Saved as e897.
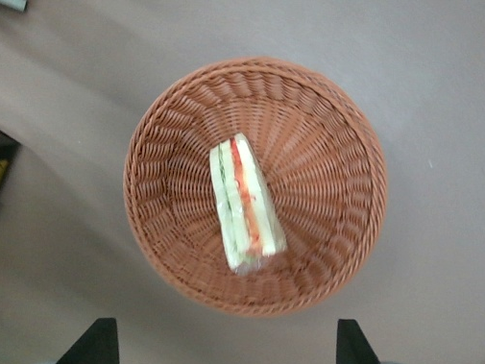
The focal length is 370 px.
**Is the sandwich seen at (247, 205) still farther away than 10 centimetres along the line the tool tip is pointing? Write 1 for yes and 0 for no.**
1

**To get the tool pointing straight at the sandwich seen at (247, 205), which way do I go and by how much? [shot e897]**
right: 0.3 centimetres, then up: 1.6 centimetres

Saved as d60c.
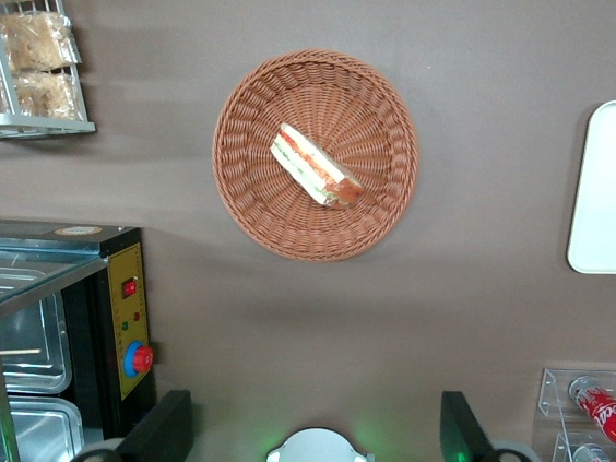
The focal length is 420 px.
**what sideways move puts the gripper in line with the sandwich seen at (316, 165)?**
left: 3.0 centimetres

